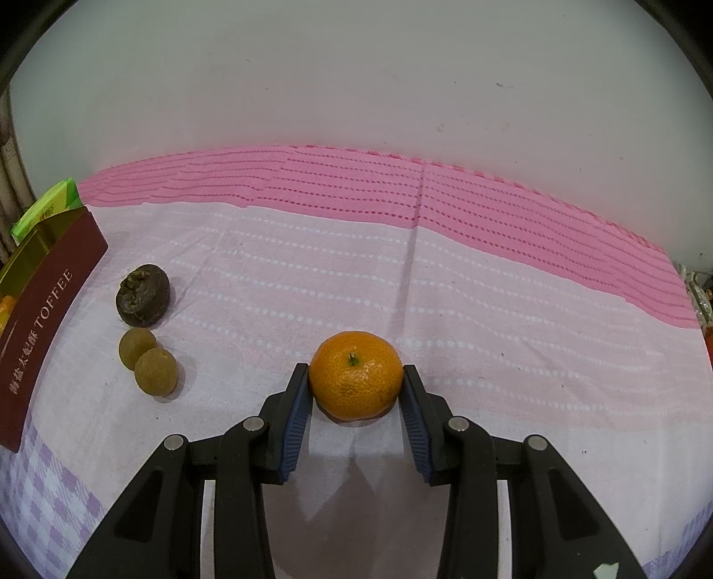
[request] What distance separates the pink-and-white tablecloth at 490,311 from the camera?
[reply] 15.6 centimetres
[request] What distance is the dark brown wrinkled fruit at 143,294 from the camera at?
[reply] 12.8 centimetres
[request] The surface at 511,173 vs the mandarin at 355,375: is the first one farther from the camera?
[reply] yes
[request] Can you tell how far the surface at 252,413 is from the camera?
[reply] 11.3 centimetres
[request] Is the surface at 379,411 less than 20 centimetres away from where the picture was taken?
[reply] yes
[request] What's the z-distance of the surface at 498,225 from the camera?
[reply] 21.6 centimetres
